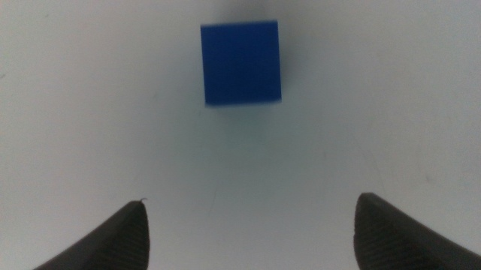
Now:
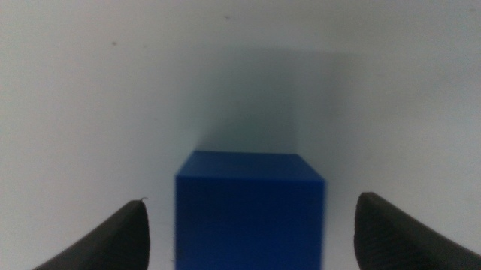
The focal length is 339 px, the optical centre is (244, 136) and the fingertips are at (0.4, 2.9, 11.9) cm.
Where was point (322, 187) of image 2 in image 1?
[276, 27]
